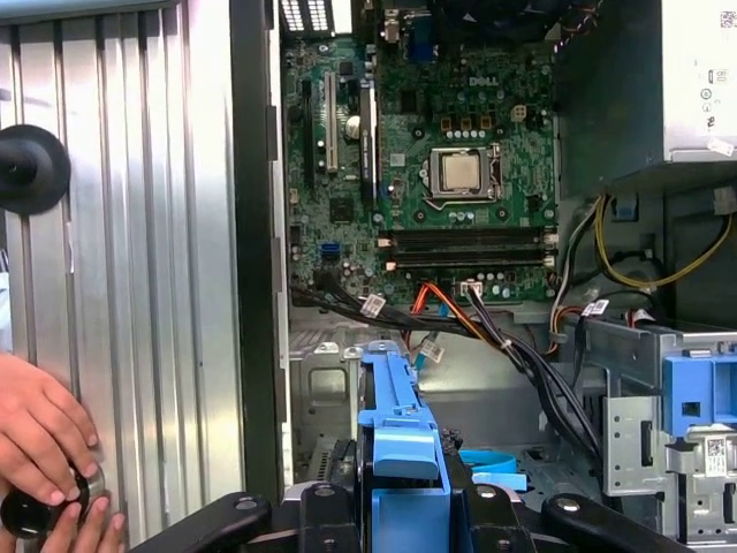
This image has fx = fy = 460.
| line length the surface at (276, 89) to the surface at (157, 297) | 25 cm |
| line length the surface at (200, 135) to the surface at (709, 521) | 49 cm |
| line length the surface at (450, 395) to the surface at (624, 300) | 19 cm |
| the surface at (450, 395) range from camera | 44 cm |
